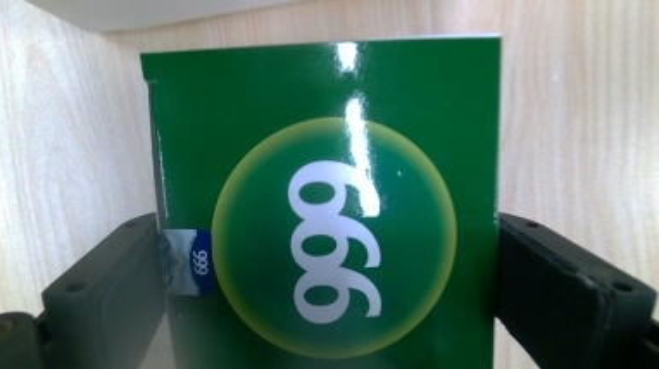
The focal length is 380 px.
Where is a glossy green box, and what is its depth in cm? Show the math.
Location: (326, 140)
Endpoints: (211, 233), (496, 221)
Size in pixels = sqrt((496 - 211)^2 + (233 - 221)^2) = 285 px
Actual size ≈ 6.0 cm
Depth = focal length * actual size / size in pixels = 380 * 6.0 / 285 = 8.0 cm
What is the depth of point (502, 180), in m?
0.152
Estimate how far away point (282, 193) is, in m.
0.077
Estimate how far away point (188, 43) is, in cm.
14.6
